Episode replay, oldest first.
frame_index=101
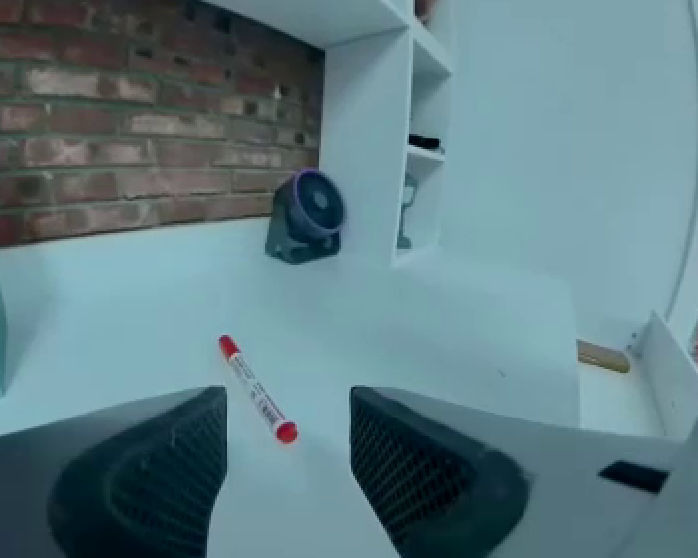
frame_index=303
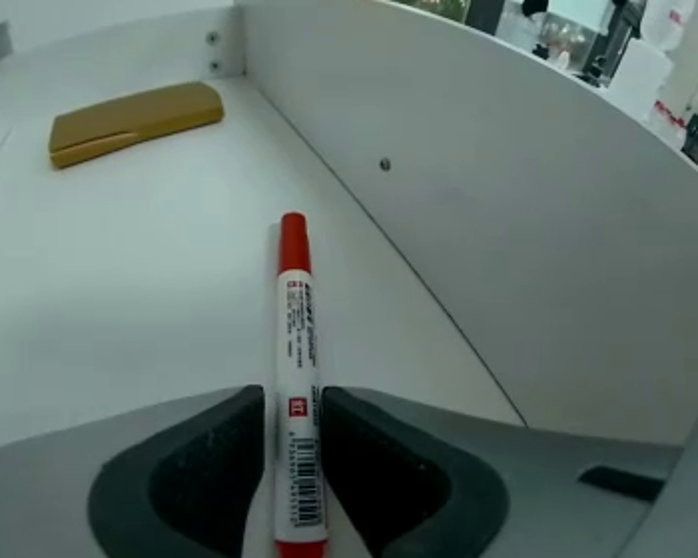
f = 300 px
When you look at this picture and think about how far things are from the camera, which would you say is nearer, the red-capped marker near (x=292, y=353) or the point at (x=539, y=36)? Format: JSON {"result": "red-capped marker near (x=292, y=353)"}
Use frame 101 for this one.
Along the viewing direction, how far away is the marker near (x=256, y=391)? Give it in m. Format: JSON {"result_m": 0.237}
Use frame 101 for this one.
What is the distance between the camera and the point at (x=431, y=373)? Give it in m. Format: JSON {"result_m": 0.324}
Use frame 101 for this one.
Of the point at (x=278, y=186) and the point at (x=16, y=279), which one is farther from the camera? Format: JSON {"result": "point at (x=278, y=186)"}
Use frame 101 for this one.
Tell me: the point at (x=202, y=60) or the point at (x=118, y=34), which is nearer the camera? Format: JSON {"result": "point at (x=118, y=34)"}
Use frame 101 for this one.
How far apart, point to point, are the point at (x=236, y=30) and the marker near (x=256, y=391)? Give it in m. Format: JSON {"result_m": 0.691}
